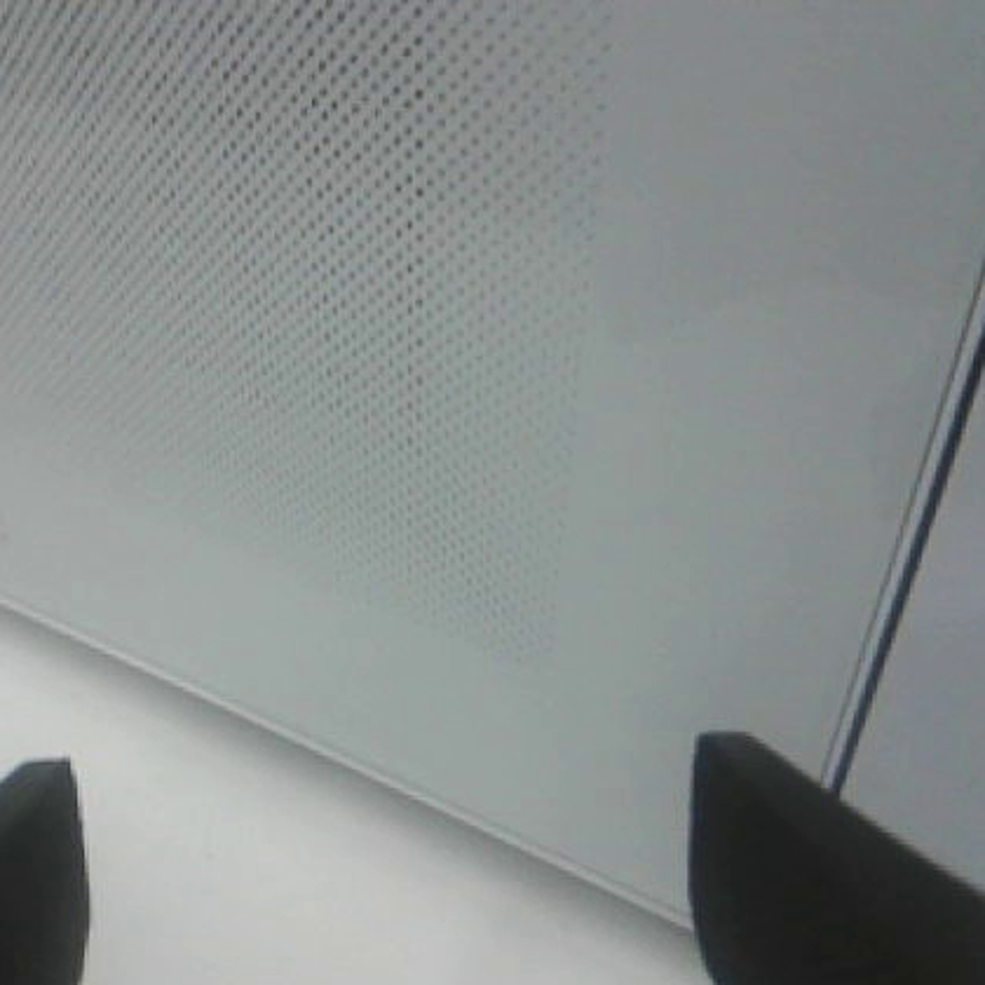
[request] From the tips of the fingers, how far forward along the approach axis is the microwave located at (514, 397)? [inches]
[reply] Around 2.3 inches.
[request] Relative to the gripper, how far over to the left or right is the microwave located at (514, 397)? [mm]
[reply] Right: 16 millimeters.
